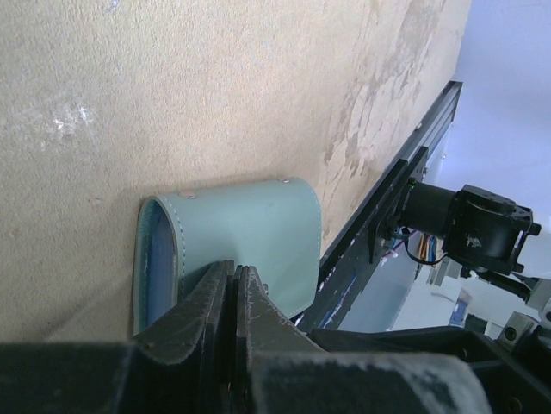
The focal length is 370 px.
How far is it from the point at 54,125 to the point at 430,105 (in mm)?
530

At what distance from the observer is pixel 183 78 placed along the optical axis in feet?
0.445

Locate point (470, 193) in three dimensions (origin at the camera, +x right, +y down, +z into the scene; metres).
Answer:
(0.235, -0.016, 0.462)

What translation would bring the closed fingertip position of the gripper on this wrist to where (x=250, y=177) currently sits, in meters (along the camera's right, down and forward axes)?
(0.003, -0.041, 0.049)

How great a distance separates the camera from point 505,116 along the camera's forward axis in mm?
664

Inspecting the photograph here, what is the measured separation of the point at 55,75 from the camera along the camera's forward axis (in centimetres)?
9.6

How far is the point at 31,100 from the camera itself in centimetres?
9.3

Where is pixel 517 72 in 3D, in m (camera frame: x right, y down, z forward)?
(0.387, -0.216, 0.615)

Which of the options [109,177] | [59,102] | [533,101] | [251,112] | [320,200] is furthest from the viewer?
[533,101]

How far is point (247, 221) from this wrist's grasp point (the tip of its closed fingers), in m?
0.024

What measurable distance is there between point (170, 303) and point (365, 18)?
0.738ft

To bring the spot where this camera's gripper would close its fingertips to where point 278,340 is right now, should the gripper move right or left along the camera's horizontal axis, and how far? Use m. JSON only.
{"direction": "right", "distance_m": 0.017}

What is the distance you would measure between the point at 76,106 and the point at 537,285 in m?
1.007

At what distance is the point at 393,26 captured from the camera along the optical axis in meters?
0.307

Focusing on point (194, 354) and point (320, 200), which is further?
point (320, 200)

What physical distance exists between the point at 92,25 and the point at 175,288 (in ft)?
0.289

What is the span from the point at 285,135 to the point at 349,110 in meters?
0.091

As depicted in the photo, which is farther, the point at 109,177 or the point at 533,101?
the point at 533,101

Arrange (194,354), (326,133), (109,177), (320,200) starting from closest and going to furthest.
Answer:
(194,354) < (109,177) < (326,133) < (320,200)

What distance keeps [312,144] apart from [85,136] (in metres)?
0.161

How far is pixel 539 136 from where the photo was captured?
65.3cm

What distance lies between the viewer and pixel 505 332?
7.08 inches

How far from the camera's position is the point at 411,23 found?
345 mm

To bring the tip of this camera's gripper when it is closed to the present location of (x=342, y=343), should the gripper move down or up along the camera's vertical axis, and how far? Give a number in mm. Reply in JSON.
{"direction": "down", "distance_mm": 32}

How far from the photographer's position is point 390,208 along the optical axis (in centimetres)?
46.1

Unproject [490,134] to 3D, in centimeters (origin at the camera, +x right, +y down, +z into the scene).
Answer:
(38.9, -13.0, 69.6)

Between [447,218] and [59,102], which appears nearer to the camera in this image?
[59,102]
